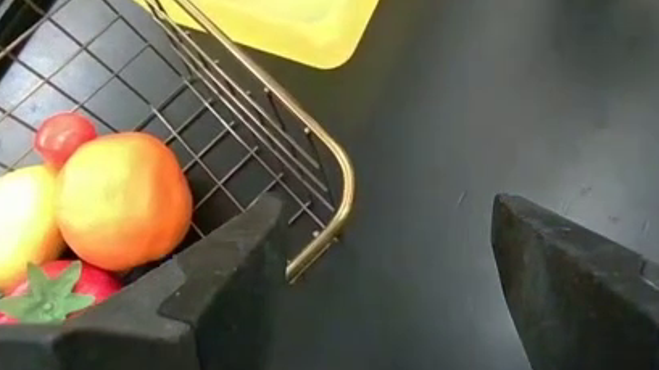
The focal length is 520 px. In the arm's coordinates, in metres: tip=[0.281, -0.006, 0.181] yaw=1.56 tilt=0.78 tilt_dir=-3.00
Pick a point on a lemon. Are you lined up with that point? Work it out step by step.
Lemon: pixel (2, 229)
Spot straight below the gripper: (418, 303)
Error right in the picture ≈ -0.223 m
Error up in the picture ≈ 0.038 m
Picture right, in the arm's axes = (cos(yaw), sin(yaw)) = (cos(1.56), sin(1.56)) = (0.011, 1.000)
Picture up, in the arm's axes = (-sin(yaw), cos(yaw)) = (-1.000, 0.011)
Move = error right × picture right + error up × picture up = -0.223 × (0.011, 1.000) + 0.038 × (-1.000, 0.011) = (-0.040, -0.223) m
New position = tip + move = (0.281, -0.006) + (-0.040, -0.223) = (0.241, -0.229) m
Length of the move = √((-0.040)² + (-0.223)²) = 0.227 m
Lined up (within 0.02 m)? 0.227 ≥ 0.02, so no
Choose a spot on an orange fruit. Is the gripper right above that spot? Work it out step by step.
Orange fruit: pixel (123, 198)
Spot straight below the gripper: (418, 303)
Error right in the picture ≈ -0.146 m
Error up in the picture ≈ 0.047 m
Picture right, in the arm's axes = (cos(yaw), sin(yaw)) = (cos(1.56), sin(1.56)) = (0.011, 1.000)
Picture up, in the arm's axes = (-sin(yaw), cos(yaw)) = (-1.000, 0.011)
Move = error right × picture right + error up × picture up = -0.146 × (0.011, 1.000) + 0.047 × (-1.000, 0.011) = (-0.049, -0.145) m
New position = tip + move = (0.281, -0.006) + (-0.049, -0.145) = (0.232, -0.151) m
Length of the move = √((-0.049)² + (-0.145)²) = 0.153 m
Lined up (within 0.02 m)? 0.153 ≥ 0.02, so no
